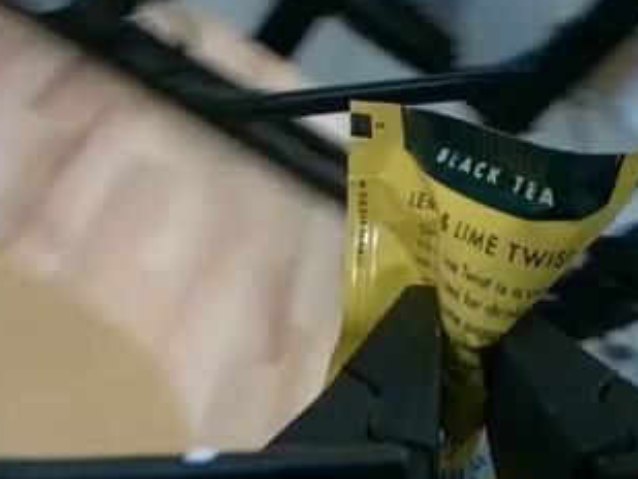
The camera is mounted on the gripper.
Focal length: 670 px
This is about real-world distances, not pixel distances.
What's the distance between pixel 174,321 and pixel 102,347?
~6.0 centimetres
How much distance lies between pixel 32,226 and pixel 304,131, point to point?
~30.4 centimetres
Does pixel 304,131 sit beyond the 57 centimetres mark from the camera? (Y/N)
Y
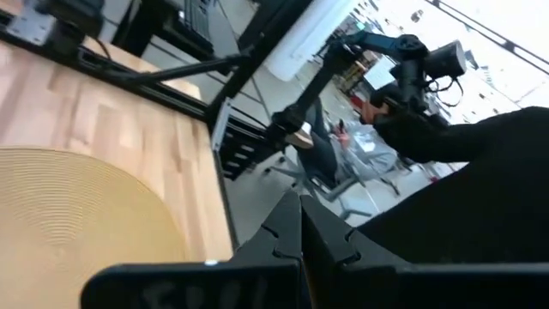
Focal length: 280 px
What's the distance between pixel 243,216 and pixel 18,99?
~159.5 centimetres
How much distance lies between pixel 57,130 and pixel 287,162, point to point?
~227.2 centimetres
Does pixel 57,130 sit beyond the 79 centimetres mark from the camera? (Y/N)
N
